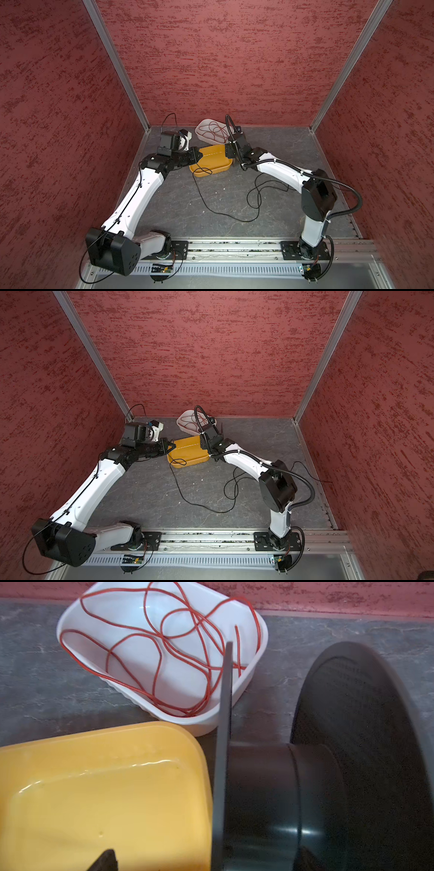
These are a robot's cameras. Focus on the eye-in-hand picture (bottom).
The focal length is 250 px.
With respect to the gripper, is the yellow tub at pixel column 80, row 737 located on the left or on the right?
left
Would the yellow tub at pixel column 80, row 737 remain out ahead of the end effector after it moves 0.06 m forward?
yes
